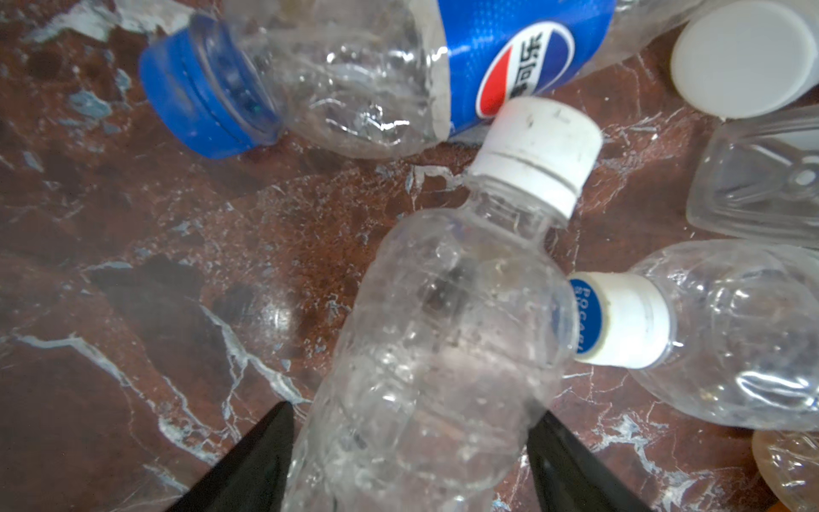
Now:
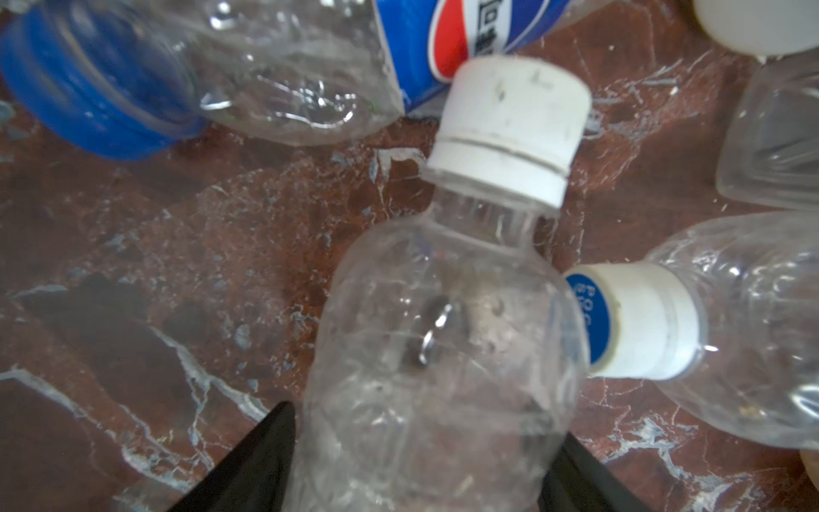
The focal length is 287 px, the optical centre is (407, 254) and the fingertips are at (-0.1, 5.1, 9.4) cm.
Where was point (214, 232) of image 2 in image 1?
[268, 225]
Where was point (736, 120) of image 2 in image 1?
[702, 164]
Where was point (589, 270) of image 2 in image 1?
[585, 276]
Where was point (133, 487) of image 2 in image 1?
[164, 457]
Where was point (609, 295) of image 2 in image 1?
[601, 295]
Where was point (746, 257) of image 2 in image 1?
[710, 277]
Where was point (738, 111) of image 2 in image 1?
[704, 157]
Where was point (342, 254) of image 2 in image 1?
[377, 252]
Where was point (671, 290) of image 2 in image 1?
[649, 295]
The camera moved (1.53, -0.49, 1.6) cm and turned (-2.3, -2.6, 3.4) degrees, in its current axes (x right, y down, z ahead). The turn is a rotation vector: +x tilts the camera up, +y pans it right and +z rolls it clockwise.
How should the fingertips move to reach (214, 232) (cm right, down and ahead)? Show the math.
Same point in image 1: (268, 225)
Lens distortion: small
Corrected for the turn = (268, 225) rotated by (2.3, 2.6, -3.4) degrees = (281, 222)
Shift in x = 281 - 214 = 67 px
Pixels from centre = 281 - 407 = -126 px
Depth = (focal length × move right - pixels from centre × move ahead) / shift = (287 × 1.53 - (-126) × 1.6) / 67 = (439.11 - (-201.6)) / 67 = 640.71 / 67 = 9.6 cm
Right of the camera = (x - centre x) × depth / focal length = (214 - 407) × 9.6 / 287 = -6.5 cm
Down from the camera = (y - centre y) × depth / focal length = (232 - 254) × 9.6 / 287 = -0.7 cm
Offset = (right, down, depth) - fingertips = (-6.5, -0.7, 9.6) - (-0.1, 5.1, 9.4) = (-6.4, -5.8, 0.2) cm
If I closed now, would that point be between the fingertips? no
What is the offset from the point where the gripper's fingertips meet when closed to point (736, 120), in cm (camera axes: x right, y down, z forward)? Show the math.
Same point in image 1: (702, 164)
Lens distortion: small
Corrected for the turn = (702, 164) rotated by (2.3, 2.6, -3.4) degrees = (728, 127)
Shift in x = 728 - 736 = -8 px, too small to triangulate
Depth by eye ≈ 9.8 cm
Right of the camera ≈ 11.3 cm
Down from the camera ≈ -4.3 cm
Offset = (right, down, depth) - fingertips = (11.3, -4.3, 9.8) - (-0.1, 5.1, 9.4) = (11.4, -9.4, 0.4) cm
If I closed now, would that point be between the fingertips? no
